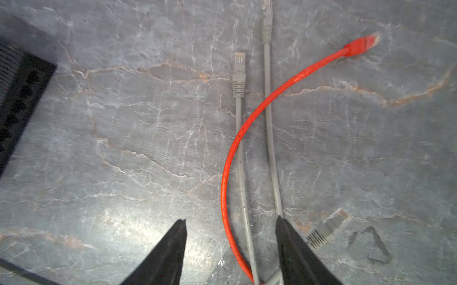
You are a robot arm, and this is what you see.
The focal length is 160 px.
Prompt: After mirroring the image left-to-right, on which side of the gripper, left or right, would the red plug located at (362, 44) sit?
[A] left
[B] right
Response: A

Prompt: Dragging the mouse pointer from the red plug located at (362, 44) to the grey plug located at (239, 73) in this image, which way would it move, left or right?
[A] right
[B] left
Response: B

